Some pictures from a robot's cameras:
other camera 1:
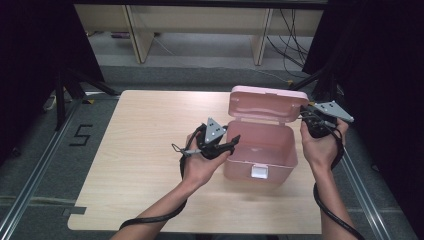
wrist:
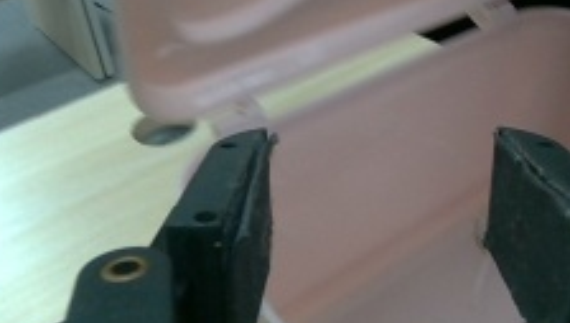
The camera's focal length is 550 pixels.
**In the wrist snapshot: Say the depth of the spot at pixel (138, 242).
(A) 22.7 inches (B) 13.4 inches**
(B) 13.4 inches

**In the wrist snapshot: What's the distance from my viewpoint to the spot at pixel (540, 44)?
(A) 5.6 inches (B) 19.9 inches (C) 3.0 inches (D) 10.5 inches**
(D) 10.5 inches

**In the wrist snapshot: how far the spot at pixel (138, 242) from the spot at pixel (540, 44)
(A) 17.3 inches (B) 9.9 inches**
(B) 9.9 inches

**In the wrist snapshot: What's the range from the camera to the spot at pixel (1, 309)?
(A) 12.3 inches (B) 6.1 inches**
(A) 12.3 inches

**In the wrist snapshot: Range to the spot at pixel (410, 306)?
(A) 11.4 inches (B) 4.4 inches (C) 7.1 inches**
(A) 11.4 inches

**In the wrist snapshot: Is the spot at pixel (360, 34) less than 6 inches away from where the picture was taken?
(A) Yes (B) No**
(B) No

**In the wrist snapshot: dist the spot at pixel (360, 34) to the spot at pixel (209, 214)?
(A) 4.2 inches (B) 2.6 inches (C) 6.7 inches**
(C) 6.7 inches

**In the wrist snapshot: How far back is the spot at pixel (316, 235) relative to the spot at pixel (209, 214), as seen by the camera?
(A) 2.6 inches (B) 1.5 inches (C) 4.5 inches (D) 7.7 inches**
(D) 7.7 inches

